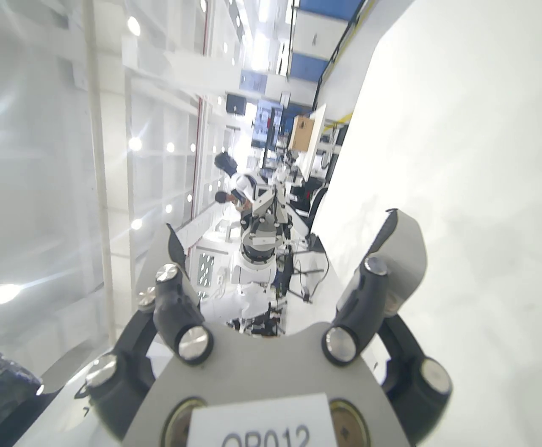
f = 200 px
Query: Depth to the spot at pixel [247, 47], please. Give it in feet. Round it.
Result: around 15 feet
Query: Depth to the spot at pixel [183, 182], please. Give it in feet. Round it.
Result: around 16 feet
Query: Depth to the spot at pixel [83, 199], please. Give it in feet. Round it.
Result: around 10 feet
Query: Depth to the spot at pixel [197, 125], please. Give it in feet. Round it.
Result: around 17 feet
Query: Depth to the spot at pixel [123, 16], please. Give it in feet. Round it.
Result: around 8 feet
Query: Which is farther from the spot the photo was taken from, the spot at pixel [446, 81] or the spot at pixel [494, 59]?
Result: the spot at pixel [446, 81]
